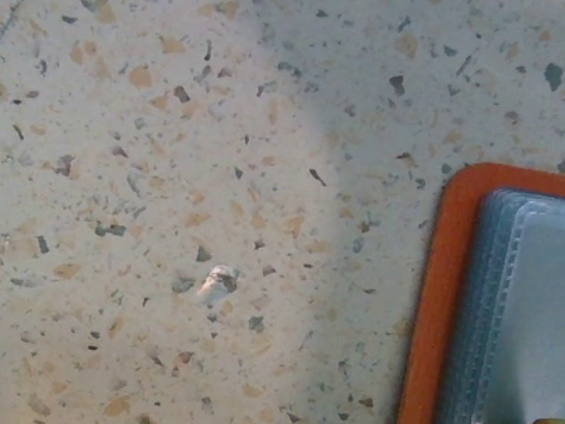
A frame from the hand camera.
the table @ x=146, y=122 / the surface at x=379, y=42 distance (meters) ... 0.042
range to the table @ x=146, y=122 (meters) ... 0.091
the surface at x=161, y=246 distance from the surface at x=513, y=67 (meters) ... 0.069
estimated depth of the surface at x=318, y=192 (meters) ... 0.096
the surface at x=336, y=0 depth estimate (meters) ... 0.094
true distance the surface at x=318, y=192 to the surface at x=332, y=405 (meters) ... 0.039
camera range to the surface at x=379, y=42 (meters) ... 0.095
